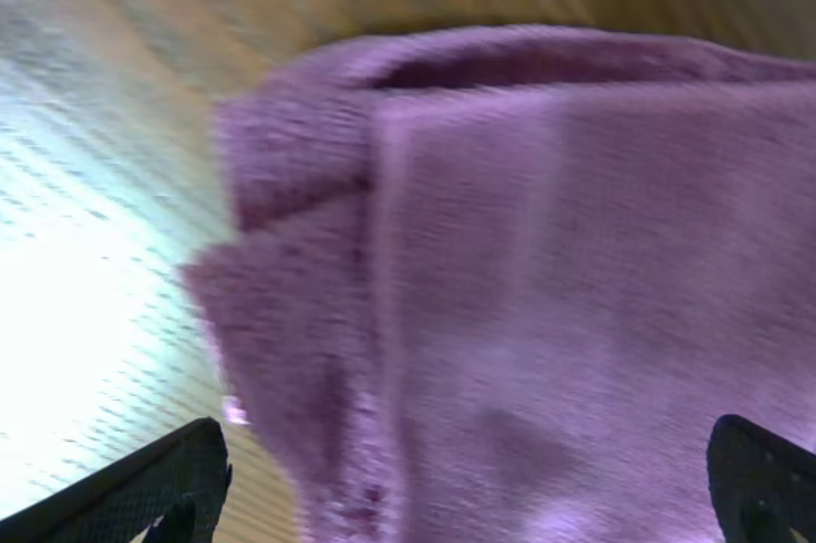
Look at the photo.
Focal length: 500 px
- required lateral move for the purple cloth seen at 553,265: right
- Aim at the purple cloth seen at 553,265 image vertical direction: up
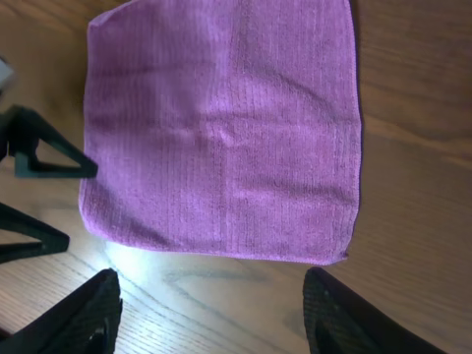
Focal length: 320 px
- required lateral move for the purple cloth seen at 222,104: right
